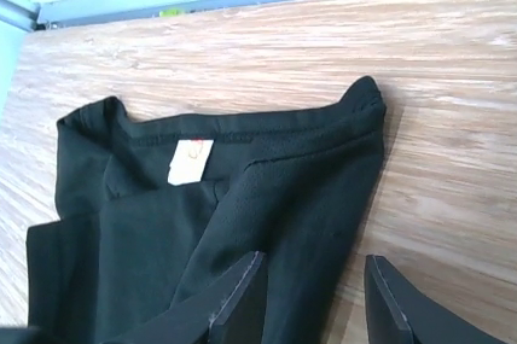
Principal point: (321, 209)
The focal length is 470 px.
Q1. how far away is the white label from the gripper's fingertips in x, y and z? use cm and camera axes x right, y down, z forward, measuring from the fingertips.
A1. (-5.9, -4.5, 7.7)

